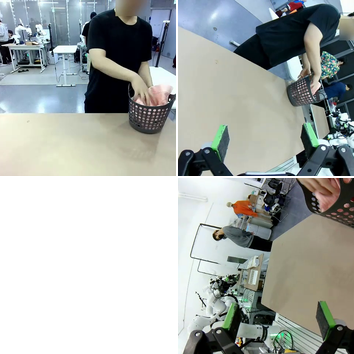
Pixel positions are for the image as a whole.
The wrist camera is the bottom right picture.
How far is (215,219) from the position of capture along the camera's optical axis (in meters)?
4.369

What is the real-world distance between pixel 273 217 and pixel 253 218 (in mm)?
632

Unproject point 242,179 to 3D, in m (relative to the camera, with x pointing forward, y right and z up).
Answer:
(3.565, -0.748, 2.588)

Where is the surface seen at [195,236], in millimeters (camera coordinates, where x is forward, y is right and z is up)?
(4115, -2344, 981)

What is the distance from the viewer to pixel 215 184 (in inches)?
148.04

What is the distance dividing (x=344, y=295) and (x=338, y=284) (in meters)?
0.052

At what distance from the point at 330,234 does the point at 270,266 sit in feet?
2.353

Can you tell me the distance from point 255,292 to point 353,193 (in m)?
1.998

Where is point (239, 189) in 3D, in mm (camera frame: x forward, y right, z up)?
(4080, -910, 2520)

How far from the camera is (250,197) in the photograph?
150.81 inches

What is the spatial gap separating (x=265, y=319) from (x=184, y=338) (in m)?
3.222

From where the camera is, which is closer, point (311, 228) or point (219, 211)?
point (311, 228)

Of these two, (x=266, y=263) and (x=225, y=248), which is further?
(x=225, y=248)

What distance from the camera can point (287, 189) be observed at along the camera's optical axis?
3.801m

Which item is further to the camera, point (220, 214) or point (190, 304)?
point (220, 214)

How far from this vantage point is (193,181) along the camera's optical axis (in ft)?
11.249

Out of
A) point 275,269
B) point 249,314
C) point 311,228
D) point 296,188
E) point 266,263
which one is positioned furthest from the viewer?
point 296,188

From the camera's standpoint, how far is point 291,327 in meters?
0.905

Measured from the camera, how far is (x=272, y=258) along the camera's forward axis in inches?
47.49

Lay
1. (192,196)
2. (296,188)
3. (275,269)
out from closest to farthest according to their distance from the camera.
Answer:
(275,269) → (296,188) → (192,196)

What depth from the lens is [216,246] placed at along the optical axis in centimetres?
409.9

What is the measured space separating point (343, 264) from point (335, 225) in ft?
0.620

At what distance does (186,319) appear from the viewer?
390.8 cm
